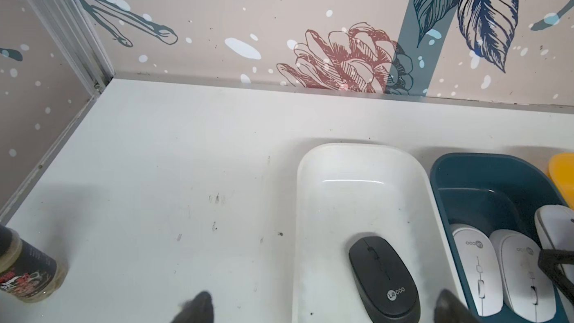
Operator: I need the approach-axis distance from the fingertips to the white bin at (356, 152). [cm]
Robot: 26.5cm
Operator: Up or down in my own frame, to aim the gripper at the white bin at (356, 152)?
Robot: down
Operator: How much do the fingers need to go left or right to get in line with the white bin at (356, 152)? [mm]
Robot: 46mm to the right
